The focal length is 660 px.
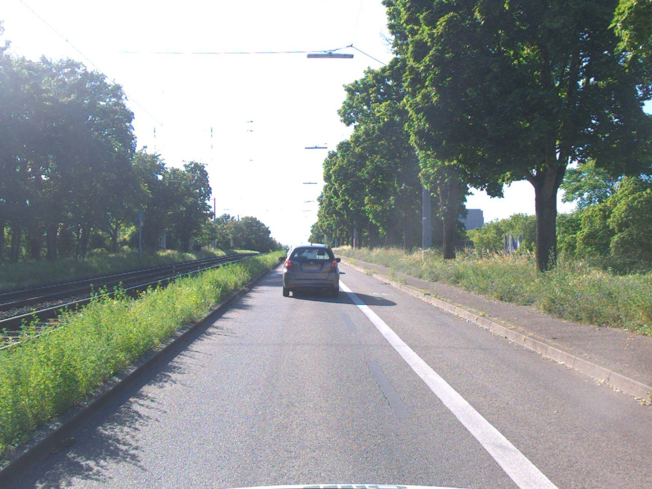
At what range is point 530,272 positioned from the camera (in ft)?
63.4

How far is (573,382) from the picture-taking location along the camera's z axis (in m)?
7.75

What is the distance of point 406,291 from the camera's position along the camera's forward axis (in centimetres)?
2275

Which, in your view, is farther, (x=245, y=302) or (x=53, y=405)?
(x=245, y=302)

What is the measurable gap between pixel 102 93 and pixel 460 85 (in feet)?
108

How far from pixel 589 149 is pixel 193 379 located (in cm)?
1267

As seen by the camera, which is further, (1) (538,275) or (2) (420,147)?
(2) (420,147)

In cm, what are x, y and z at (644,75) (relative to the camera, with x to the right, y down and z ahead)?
(801, -405, 1661)

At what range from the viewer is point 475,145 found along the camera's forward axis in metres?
17.1

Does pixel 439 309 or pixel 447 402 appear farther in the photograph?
pixel 439 309

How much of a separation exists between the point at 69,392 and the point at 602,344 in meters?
7.46

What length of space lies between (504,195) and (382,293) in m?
11.8

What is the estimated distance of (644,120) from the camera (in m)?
16.6

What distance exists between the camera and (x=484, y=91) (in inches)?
660

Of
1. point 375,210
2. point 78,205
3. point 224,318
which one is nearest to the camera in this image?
point 224,318

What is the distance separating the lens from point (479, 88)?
18.7 meters

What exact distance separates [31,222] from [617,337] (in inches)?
1478

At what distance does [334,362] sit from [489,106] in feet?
40.2

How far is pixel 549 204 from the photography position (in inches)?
733

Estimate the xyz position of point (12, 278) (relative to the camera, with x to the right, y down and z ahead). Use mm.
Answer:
(-10841, 1125, 22637)

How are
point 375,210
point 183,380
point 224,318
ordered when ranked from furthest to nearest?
point 375,210, point 224,318, point 183,380

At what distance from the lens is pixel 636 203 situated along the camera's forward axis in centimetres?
5464

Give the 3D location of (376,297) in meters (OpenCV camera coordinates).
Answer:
(1.47, 1.48, 19.30)
